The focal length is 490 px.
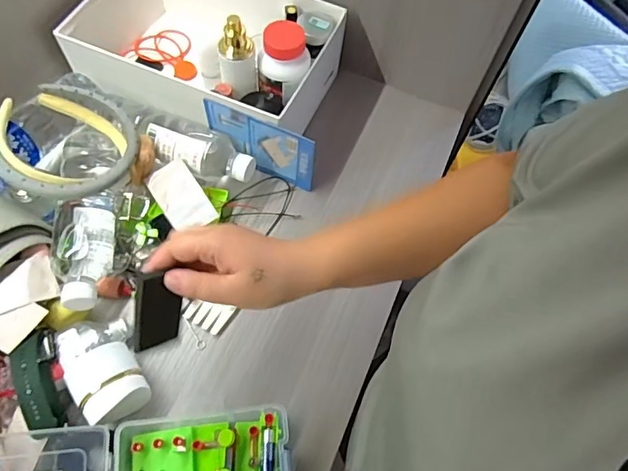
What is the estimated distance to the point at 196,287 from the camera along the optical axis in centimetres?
37.9

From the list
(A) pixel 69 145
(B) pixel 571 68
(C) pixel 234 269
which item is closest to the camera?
(C) pixel 234 269

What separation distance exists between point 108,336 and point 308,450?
23.6 cm

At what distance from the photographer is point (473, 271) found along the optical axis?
25.3cm

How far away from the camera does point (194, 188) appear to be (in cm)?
56.4

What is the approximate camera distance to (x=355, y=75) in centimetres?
73.2

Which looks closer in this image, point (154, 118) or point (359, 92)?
point (154, 118)

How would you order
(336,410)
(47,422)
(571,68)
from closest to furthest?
(47,422) < (336,410) < (571,68)

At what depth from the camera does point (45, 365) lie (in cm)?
47.9

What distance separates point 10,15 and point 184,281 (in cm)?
40.9

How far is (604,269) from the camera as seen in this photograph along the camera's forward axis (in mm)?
200

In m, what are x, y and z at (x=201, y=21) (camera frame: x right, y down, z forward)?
(-0.175, -0.334, 0.762)

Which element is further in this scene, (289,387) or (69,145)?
(69,145)

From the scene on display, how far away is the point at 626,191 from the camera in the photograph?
0.680 feet

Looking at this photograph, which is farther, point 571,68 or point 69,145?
point 571,68

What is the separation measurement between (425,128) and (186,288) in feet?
1.502

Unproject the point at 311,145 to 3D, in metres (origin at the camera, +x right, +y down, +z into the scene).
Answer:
(-0.003, -0.101, 0.550)

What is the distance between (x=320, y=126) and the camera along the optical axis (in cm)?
76.4

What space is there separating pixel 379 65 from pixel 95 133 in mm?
393

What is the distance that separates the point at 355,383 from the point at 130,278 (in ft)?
0.920

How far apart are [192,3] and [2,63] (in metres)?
0.289

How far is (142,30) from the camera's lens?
0.766 meters

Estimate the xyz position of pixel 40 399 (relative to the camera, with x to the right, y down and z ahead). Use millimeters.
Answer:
(-254, 153, 455)
